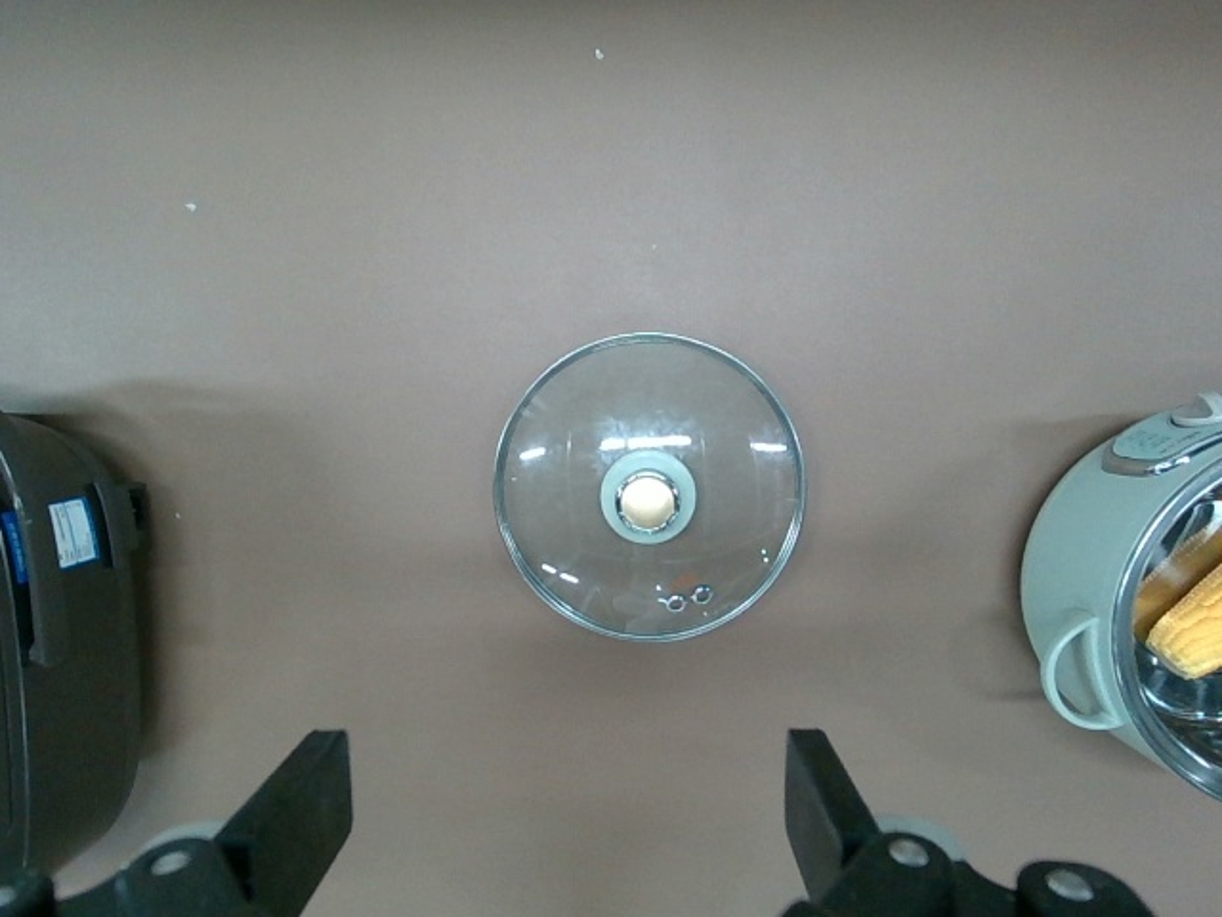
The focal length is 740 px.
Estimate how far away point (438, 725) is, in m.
0.60
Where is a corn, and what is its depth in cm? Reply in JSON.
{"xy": [1186, 639], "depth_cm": 47.0}
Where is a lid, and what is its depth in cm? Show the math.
Pixel: (652, 482)
Opposite edges: (495, 487), (804, 487)
Apparent size = 804 - 495 = 309 px
Physical size: about 23.7 cm
Depth = focal length * physical size / apparent size = 740 * 23.7 / 309 = 56.8 cm
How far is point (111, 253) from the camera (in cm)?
57.0
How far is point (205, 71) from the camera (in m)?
0.55
